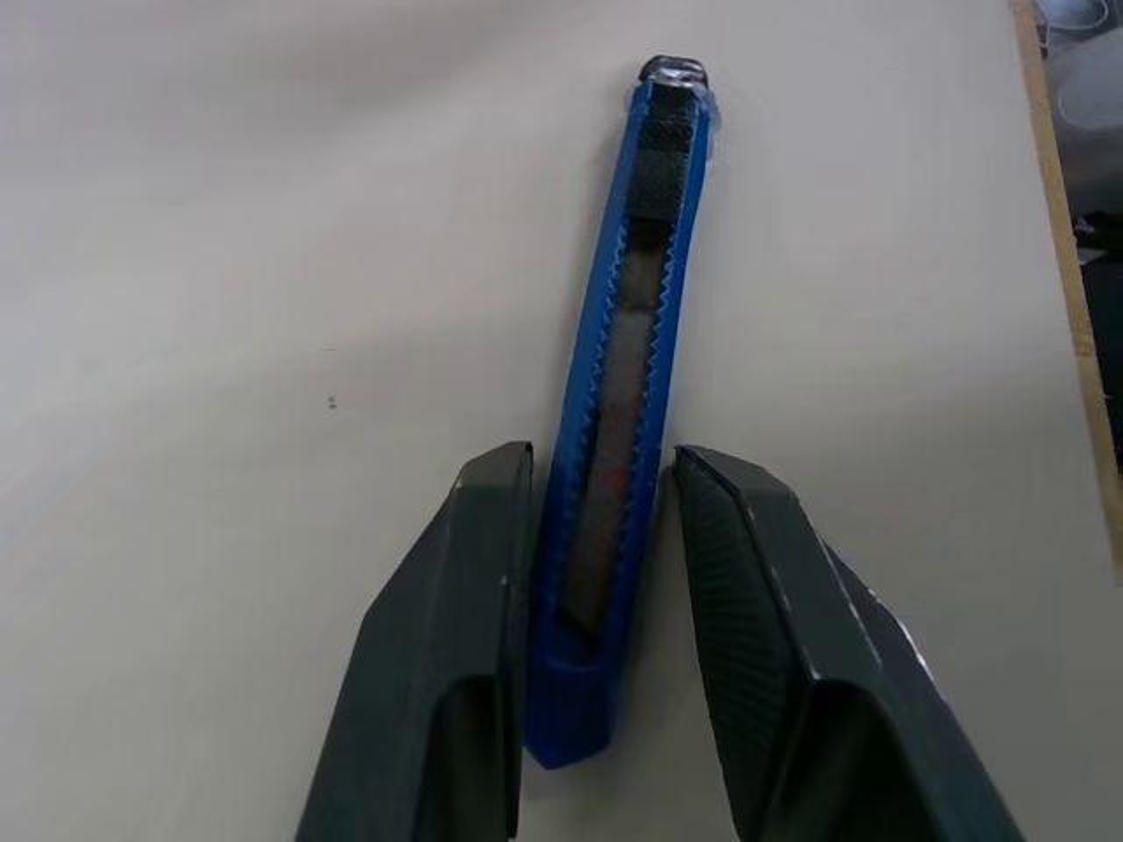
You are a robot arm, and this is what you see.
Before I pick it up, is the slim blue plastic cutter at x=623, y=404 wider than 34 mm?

no

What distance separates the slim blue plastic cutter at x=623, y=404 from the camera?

94 mm

